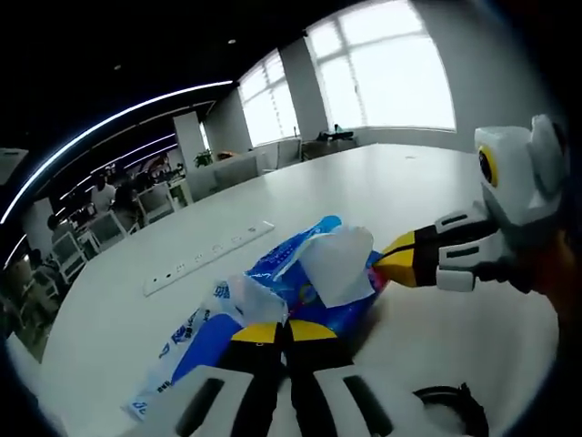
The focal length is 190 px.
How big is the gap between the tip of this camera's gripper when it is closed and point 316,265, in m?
0.034

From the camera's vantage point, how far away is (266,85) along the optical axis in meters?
2.714

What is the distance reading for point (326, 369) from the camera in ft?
0.194

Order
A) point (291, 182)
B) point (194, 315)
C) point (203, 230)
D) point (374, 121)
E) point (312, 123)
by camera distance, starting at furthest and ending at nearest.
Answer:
1. point (312, 123)
2. point (374, 121)
3. point (291, 182)
4. point (203, 230)
5. point (194, 315)

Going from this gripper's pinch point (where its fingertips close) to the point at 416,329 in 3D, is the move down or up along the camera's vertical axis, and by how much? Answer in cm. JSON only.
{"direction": "down", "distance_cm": 4.6}

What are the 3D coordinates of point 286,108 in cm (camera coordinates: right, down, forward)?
(-3.2, -194.1, 266.3)

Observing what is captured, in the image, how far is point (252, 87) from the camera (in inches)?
119.23

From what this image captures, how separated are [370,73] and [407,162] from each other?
1665 mm

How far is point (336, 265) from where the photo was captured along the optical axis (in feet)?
0.423

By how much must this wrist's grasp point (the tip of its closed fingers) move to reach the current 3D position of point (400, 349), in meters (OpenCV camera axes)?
(0.104, 0.058, 0.003)

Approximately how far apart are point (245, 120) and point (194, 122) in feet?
5.008

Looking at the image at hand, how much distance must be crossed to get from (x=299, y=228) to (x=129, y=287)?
40.8 centimetres

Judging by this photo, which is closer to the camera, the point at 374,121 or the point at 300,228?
the point at 300,228

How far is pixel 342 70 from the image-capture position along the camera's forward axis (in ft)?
5.433

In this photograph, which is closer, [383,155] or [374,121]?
[383,155]

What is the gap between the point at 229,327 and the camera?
17.3cm

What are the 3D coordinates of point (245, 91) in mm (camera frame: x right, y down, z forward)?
(-936, -2943, 3259)

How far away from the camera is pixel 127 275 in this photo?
0.357m

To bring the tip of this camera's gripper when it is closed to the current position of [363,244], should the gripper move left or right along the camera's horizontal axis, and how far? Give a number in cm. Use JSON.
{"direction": "right", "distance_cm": 6.0}

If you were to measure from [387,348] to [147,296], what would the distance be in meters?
0.380

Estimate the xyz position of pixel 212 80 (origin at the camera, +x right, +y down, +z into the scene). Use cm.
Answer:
(-161.7, -314.0, 291.0)

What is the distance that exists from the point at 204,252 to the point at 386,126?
2.135 m

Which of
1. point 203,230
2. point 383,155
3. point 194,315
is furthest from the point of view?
point 383,155

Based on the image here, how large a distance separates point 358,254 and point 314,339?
7.4 centimetres

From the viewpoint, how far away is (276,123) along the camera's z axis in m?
3.015

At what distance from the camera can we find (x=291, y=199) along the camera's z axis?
52.5 centimetres

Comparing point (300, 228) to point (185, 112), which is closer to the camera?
point (300, 228)
